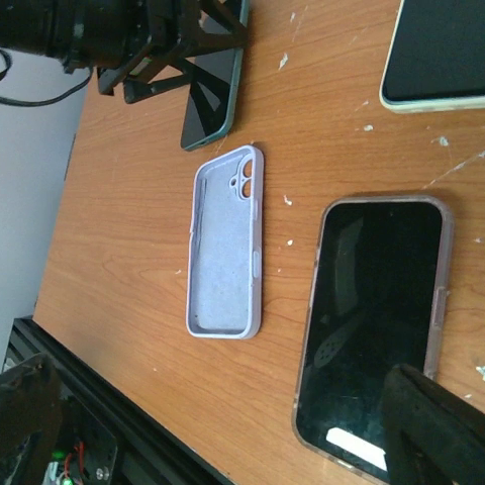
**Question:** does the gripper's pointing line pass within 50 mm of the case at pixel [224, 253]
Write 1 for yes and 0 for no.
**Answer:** 0

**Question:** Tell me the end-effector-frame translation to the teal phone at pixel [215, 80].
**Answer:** Left: 7 mm, up: 36 mm, forward: 311 mm.

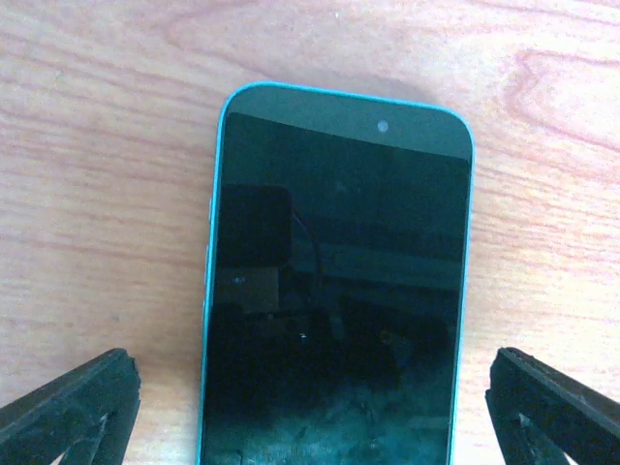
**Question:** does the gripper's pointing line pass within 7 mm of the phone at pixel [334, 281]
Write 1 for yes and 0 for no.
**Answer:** 0

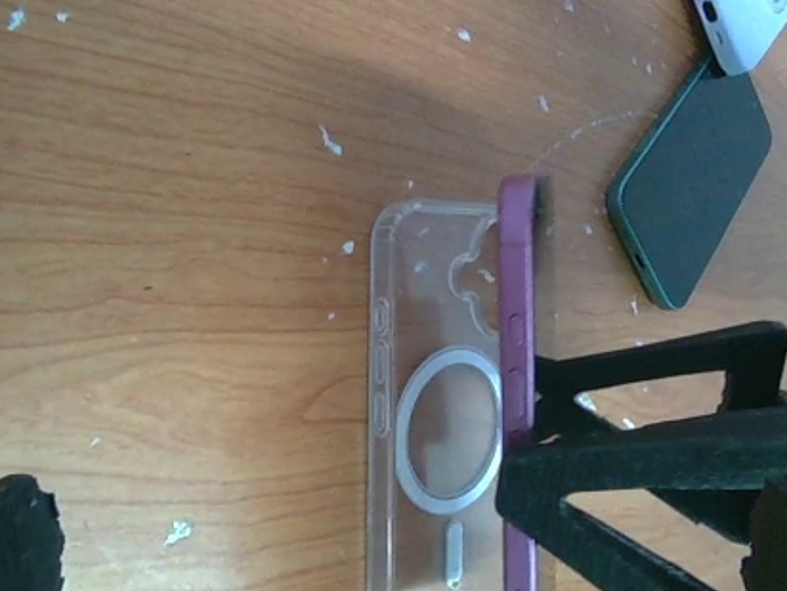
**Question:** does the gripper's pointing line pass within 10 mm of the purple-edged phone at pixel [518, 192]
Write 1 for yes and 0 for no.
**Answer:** 0

